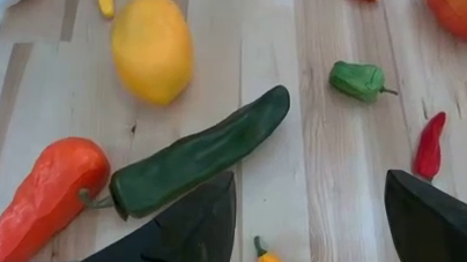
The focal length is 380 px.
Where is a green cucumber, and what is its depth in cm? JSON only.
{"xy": [200, 154], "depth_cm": 23.2}
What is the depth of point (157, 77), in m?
0.239
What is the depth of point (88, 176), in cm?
22.6
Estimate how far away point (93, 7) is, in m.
0.305
